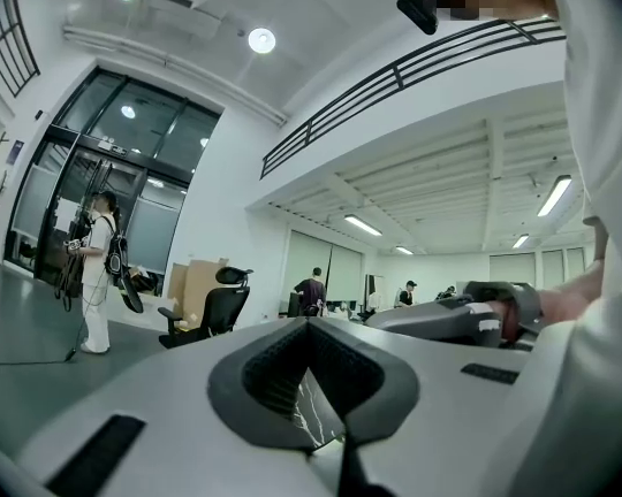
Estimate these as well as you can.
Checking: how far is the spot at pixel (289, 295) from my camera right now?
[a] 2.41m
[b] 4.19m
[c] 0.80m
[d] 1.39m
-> b
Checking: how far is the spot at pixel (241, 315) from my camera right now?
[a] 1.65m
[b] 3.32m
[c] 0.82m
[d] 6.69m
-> b
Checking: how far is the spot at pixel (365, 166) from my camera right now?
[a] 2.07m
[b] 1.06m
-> a
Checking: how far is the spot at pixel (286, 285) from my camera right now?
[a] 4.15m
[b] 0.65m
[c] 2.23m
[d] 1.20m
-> a
